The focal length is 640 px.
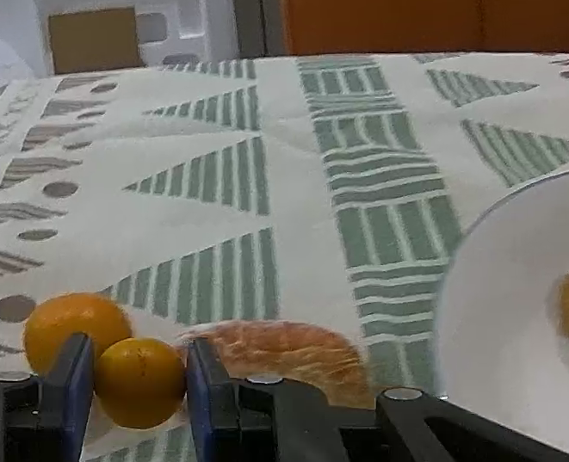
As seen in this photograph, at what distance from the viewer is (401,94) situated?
39.4 centimetres

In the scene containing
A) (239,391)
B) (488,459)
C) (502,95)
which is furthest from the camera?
(502,95)

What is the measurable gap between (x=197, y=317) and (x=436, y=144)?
0.170m

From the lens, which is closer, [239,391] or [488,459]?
[488,459]

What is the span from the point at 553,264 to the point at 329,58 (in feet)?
0.905

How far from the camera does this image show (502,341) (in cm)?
20.1

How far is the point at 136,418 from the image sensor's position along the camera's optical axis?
124 millimetres

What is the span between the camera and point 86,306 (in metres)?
0.209

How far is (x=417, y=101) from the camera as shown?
14.93 inches

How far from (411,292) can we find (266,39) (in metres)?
1.481

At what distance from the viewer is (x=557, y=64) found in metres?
0.425

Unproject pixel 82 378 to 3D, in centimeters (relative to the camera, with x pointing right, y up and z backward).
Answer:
(-3.5, -2.6, -10.7)

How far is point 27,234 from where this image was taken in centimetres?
28.3

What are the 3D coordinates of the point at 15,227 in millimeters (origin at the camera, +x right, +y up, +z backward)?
(-128, 1, -290)

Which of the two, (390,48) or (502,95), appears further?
(390,48)

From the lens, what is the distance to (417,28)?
0.647 m

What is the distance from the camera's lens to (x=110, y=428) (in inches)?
7.92

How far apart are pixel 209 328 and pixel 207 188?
0.374 feet

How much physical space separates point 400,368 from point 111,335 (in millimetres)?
100

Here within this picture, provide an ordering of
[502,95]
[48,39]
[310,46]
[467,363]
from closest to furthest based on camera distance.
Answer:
[467,363] < [502,95] < [310,46] < [48,39]

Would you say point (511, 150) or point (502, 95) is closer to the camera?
point (511, 150)

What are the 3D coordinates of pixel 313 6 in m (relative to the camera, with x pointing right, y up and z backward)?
(0.033, 0.211, -0.587)

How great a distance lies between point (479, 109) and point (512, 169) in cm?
6.3
